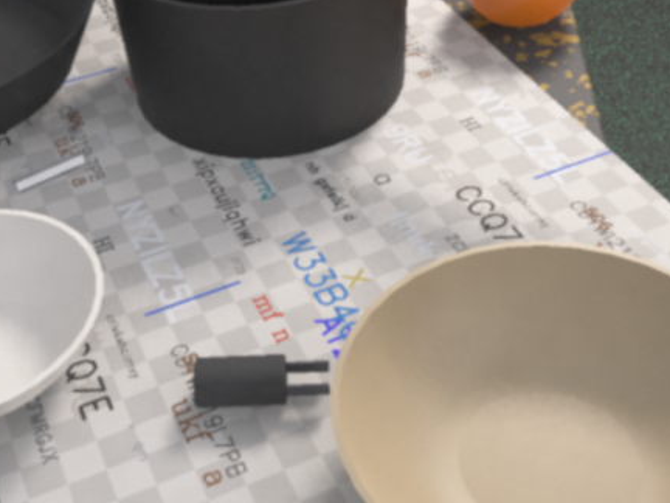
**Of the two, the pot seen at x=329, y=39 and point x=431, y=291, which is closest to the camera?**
point x=431, y=291

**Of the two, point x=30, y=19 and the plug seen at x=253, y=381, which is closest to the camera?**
the plug seen at x=253, y=381

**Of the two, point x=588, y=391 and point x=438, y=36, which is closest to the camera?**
point x=588, y=391

